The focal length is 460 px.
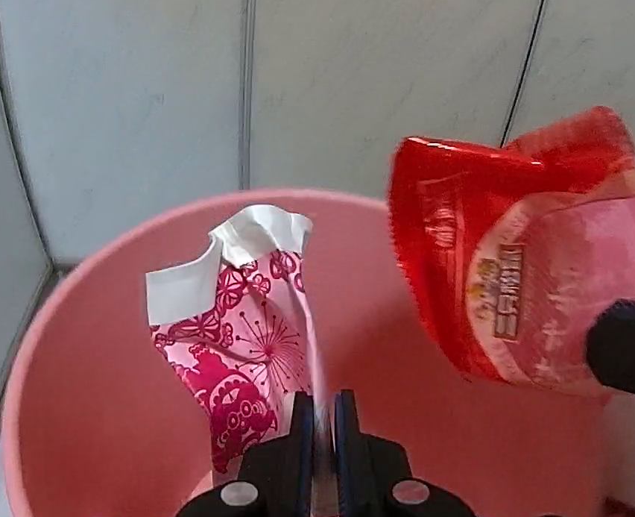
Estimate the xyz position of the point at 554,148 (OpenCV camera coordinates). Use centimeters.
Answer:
(6.1, -2.9, 10.6)

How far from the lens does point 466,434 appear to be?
22.5cm

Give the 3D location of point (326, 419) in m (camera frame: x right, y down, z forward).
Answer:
(0.002, 0.039, 0.107)

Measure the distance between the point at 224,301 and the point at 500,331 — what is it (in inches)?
3.09

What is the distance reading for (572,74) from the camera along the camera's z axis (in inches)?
23.35

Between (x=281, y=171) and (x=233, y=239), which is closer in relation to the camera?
(x=233, y=239)

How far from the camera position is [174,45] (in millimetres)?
556

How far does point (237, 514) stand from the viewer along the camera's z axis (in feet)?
0.224

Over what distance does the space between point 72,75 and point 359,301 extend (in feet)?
1.872

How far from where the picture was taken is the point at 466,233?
0.124m

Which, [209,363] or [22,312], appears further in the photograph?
[22,312]

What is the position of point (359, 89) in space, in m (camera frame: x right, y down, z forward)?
(0.058, -0.240, 0.618)

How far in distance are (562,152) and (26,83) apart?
0.719m

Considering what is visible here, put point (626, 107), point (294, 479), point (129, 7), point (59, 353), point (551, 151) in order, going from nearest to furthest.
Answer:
point (294, 479) → point (551, 151) → point (59, 353) → point (129, 7) → point (626, 107)

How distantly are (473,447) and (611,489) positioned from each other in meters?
0.094

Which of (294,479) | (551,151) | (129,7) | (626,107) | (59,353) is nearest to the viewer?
(294,479)

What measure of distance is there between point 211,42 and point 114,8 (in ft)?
0.484

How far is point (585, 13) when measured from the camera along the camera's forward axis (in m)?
0.525

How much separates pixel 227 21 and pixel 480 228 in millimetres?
545

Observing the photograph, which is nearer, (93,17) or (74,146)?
(93,17)

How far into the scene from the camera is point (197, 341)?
11.3cm

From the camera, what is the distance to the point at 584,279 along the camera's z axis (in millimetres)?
101

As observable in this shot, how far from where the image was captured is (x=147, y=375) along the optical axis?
21.9cm
